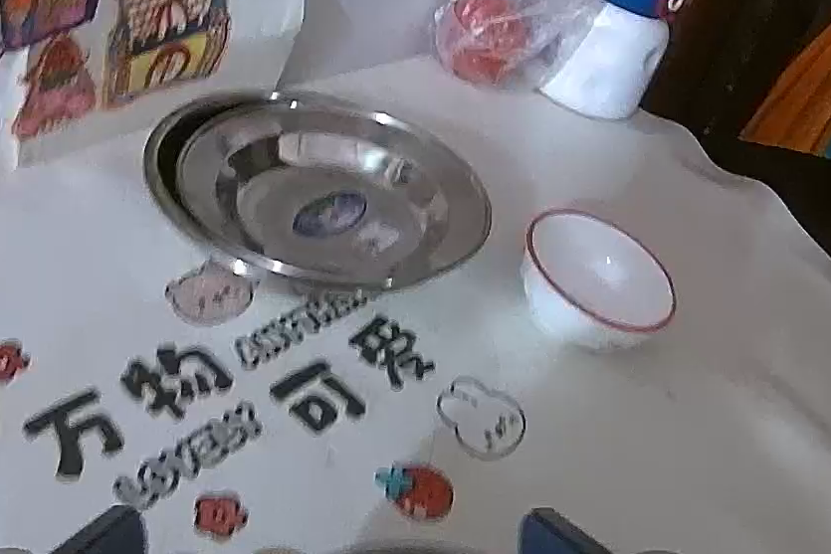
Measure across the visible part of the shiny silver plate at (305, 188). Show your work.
True size ≈ 16.1 cm
Opposite edges: (175, 155), (487, 232)
Size in pixels = √((487 − 175)² + (232 − 155)²) = 321 px
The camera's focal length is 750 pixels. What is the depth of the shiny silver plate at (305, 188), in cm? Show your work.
Distance from the camera = focal length × true size ÷ size in pixels = 750 × 16.1 ÷ 321 = 37.6 cm
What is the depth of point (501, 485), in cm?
30.7
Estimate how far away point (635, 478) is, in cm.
32.7
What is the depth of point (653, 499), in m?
0.322
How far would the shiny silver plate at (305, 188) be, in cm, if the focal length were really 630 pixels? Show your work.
Distance from the camera = focal length × true size ÷ size in pixels = 630 × 16.1 ÷ 321 = 31.6 cm
